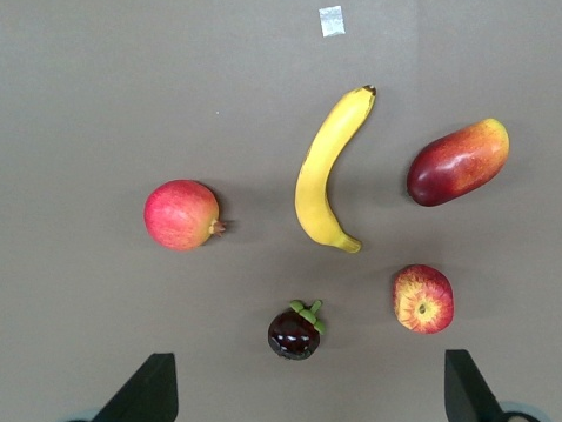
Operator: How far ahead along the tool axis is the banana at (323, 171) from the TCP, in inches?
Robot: 13.3 in
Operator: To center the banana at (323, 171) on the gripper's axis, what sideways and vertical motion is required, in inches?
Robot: left by 0.4 in and up by 2.1 in
